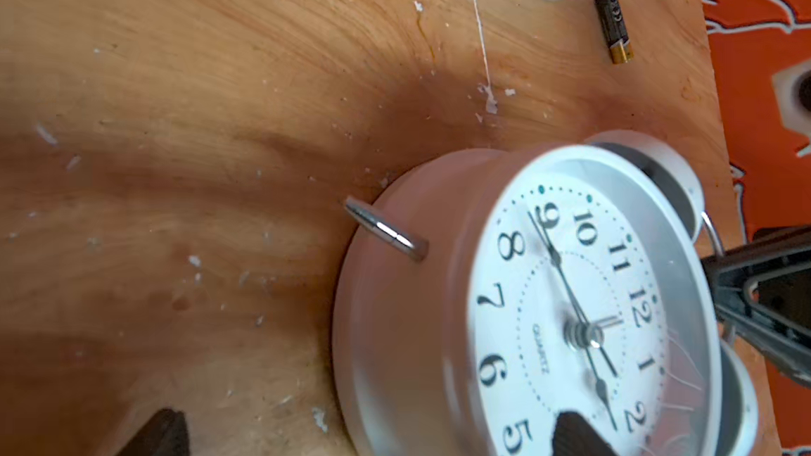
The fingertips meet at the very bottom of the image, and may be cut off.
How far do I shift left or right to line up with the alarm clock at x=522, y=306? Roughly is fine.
Right 4 cm.
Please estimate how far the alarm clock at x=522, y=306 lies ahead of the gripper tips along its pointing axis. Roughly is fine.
Roughly 4 cm.
